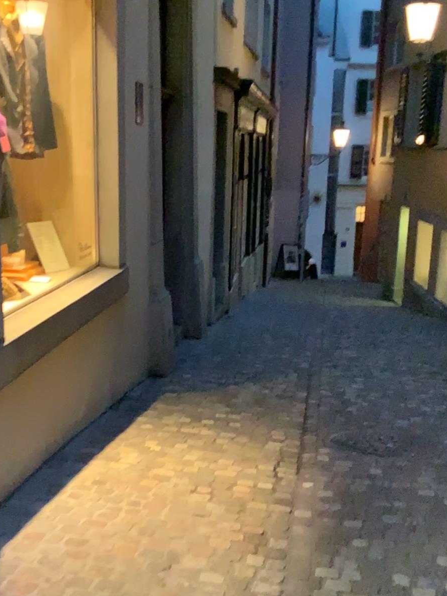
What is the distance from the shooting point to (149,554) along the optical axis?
9.94ft

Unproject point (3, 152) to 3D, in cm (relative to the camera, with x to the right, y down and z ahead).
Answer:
(-124, -81, 452)

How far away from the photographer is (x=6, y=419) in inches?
135

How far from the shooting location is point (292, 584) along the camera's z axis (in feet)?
9.45

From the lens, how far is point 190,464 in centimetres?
422

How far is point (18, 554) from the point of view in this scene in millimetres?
2913

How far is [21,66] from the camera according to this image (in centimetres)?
469

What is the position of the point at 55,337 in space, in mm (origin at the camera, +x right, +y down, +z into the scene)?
(-867, 202, 4100)

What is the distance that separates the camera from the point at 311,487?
3979 mm

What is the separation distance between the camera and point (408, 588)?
9.47ft

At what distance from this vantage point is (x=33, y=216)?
15.5ft
